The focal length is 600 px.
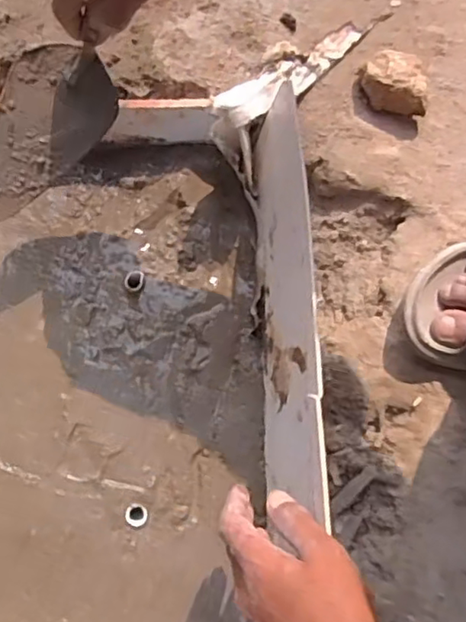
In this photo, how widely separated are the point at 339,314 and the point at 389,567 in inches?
8.39

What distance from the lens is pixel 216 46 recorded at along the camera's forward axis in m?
0.571

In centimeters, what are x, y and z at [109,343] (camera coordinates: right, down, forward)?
(-11.7, 2.7, 54.9)

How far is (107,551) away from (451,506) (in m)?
0.284

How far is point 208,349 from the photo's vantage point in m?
0.556

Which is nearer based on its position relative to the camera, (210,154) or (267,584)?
(267,584)

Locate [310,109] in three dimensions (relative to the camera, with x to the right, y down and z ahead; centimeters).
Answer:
(7.1, -19.6, 57.1)

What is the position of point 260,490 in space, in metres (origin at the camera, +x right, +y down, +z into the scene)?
(0.020, 0.153, 0.541)

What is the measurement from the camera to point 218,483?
0.540 metres

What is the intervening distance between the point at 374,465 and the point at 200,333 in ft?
0.612

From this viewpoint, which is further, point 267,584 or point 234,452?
point 234,452

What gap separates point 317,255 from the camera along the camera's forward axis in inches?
23.47

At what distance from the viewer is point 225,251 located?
0.570 meters

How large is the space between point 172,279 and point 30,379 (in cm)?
15.9

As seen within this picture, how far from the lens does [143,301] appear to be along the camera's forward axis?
0.557m

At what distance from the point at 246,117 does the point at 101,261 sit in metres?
0.193

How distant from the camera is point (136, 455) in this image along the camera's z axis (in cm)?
53.6

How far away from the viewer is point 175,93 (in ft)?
1.874

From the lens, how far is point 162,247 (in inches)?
22.36

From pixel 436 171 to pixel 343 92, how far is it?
0.375 feet

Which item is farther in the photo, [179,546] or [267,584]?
[179,546]
